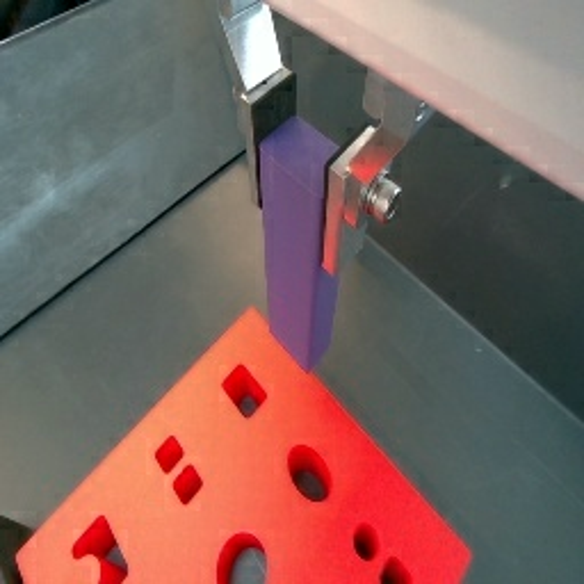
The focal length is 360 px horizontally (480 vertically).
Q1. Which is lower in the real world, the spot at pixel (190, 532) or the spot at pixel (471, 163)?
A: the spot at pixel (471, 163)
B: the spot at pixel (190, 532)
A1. B

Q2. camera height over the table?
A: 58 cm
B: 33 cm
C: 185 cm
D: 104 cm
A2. B

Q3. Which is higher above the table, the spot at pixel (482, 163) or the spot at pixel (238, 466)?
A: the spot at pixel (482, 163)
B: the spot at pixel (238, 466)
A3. A

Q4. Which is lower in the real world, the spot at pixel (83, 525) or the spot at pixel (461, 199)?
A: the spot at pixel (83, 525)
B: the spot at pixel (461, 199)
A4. A

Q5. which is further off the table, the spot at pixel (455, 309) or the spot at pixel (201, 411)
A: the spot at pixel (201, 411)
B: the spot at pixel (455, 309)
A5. A

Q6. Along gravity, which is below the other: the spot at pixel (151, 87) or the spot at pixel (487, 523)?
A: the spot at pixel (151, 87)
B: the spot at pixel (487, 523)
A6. B

